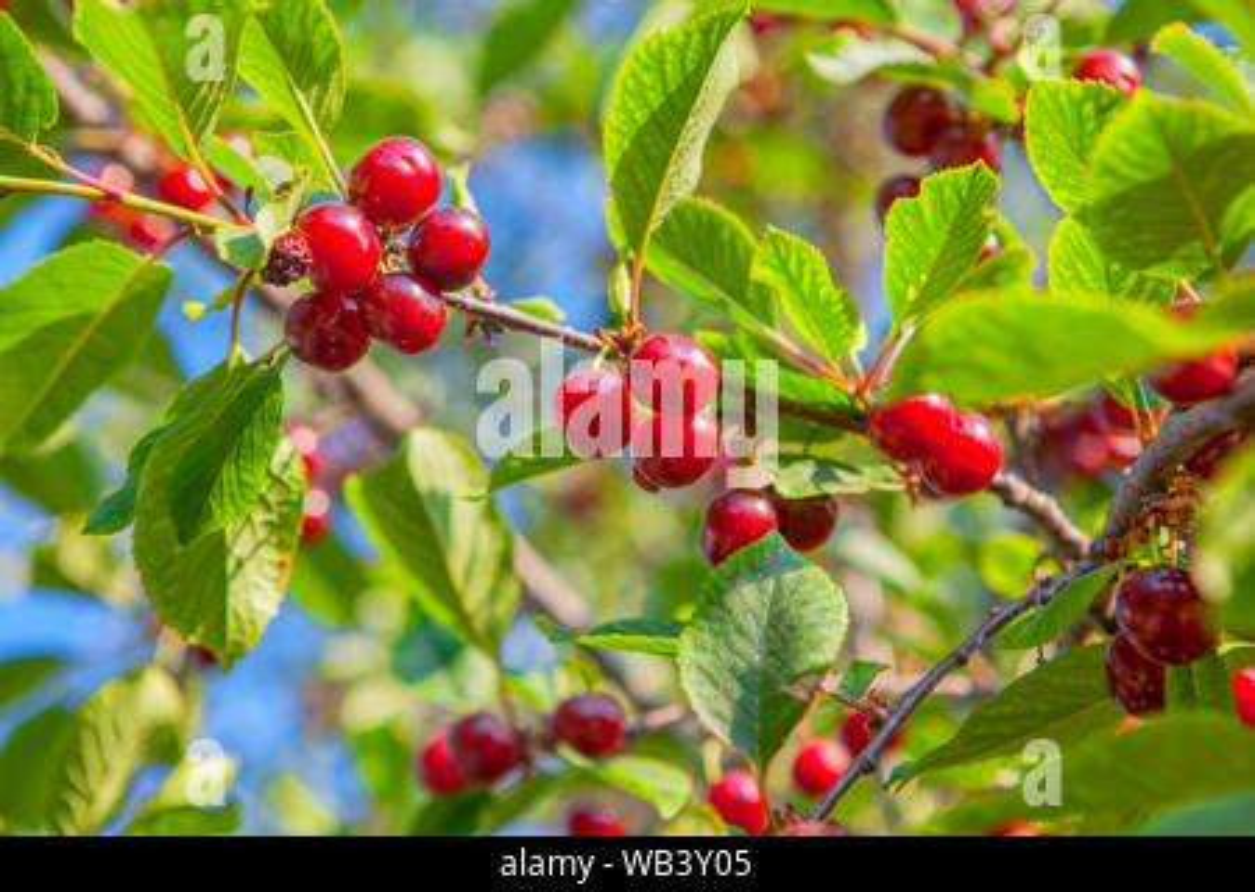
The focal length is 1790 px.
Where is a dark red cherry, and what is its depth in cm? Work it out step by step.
Pixel: (1164, 614)
Endpoints: (1133, 575), (1200, 656)
Size in pixels = √((1200 − 1133)² + (656 − 575)²) = 105 px
True size ≈ 1.6 cm
Distance from the camera = focal length × true size / size in pixels = 1790 × 1.6 / 105 = 27.3 cm
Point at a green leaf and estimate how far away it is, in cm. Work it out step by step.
Pixel: (759, 645)
Endpoints: (729, 745), (787, 547)
Size in pixels = √((787 − 729)² + (745 − 547)²) = 206 px
True size ≈ 3.6 cm
Distance from the camera = focal length × true size / size in pixels = 1790 × 3.6 / 206 = 31.3 cm
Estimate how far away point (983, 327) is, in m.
0.219
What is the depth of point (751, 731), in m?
0.313
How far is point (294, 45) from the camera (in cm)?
31.0
